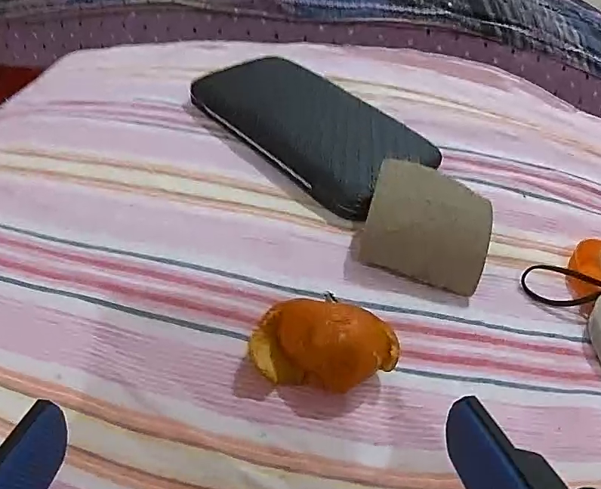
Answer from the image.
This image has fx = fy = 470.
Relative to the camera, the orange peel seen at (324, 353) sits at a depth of 148 millimeters.
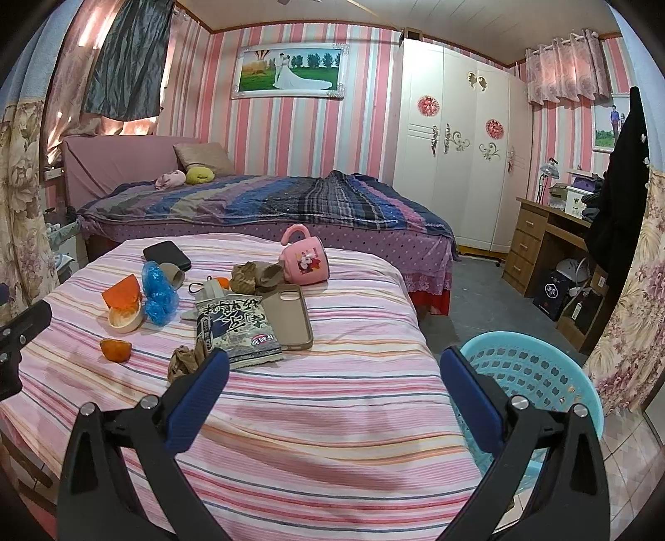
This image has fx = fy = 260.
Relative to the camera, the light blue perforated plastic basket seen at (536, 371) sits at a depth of 296 millimeters.
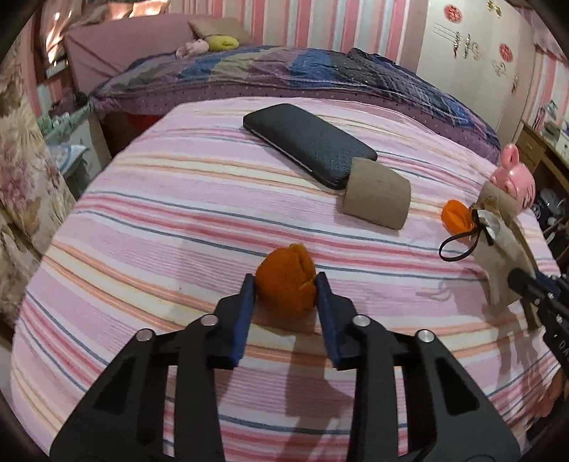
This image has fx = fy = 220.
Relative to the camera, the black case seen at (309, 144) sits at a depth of 211 millimeters.
